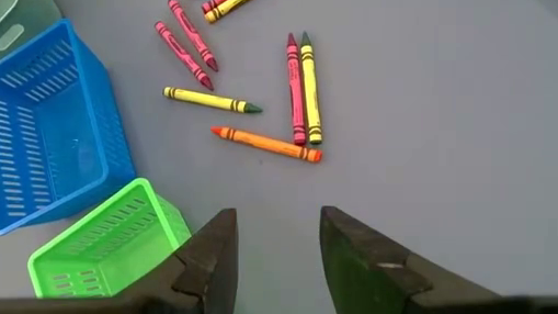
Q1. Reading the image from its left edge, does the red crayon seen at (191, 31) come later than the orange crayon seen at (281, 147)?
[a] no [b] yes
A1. [a] no

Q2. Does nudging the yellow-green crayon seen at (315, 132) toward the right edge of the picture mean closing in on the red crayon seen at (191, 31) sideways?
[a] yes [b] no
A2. [b] no

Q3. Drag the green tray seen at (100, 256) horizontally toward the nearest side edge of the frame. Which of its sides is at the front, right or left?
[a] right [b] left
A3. [b] left

